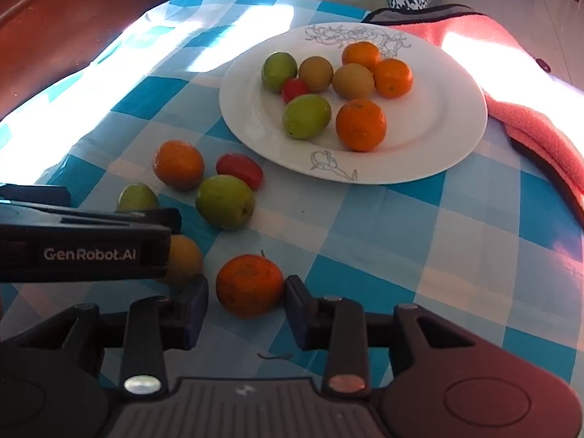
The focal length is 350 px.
The move from the red tomato at (237, 165) to the white plate at (435, 125) in camera left/right, up/down and forward/back is 135 mm right, 31 mm up and 2 mm forward.
The horizontal direction the white plate at (435, 125) must move in the image to reach the greenish fruit at (307, 116) is left.
